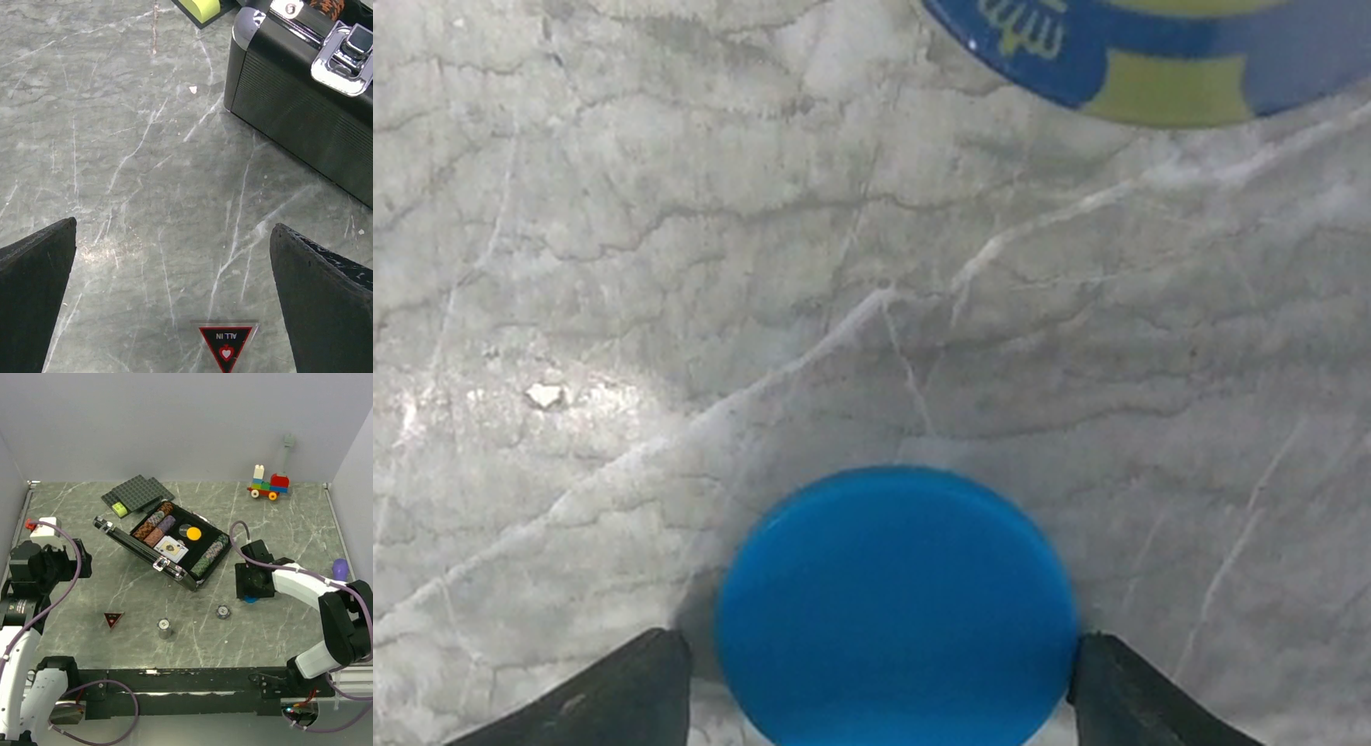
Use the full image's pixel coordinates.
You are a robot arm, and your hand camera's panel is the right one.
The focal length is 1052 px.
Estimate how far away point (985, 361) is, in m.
0.13
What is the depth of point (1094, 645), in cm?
13.2
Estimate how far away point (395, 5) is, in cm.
11.6
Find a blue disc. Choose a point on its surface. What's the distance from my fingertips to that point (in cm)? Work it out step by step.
Where the fingertips would meet: pixel (876, 653), depth ≈ 14.9 cm
Blue disc: pixel (898, 624), depth ≈ 14.2 cm
Ahead = object depth - fingertip depth = 14.2 - 14.9 = -0.7 cm
Right of the fingertips ≈ 0.3 cm
Down from the fingertips ≈ -0.5 cm
Total distance = sqrt(ahead^2 + right^2 + down^2) = sqrt((-0.7)^2 + 0.3^2 + (-0.5)^2) = 0.9 cm
